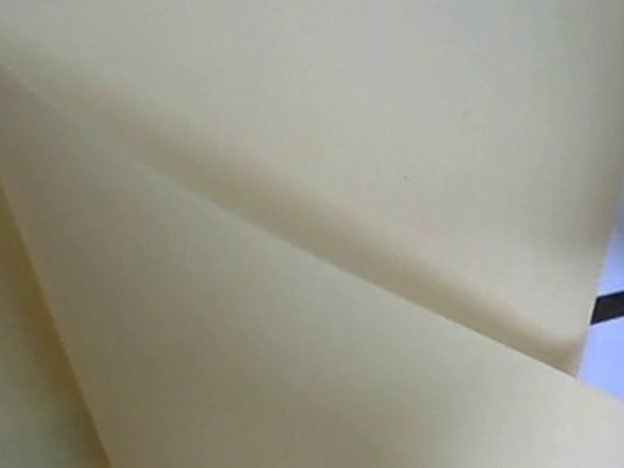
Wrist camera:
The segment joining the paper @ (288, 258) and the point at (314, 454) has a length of 2.0 cm.
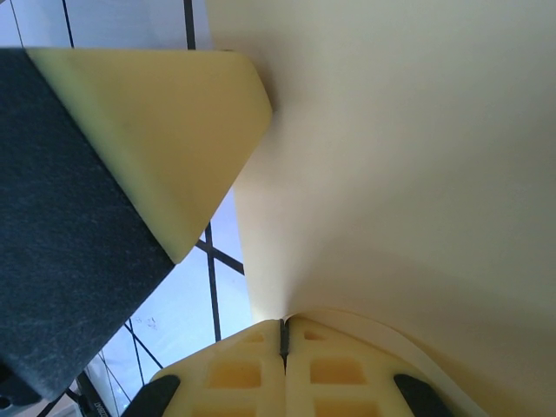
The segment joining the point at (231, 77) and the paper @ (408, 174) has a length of 3.7 cm.
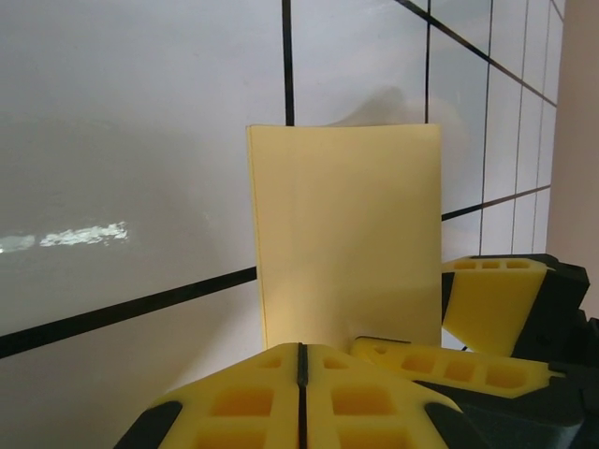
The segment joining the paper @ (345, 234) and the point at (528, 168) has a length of 33.3 cm.
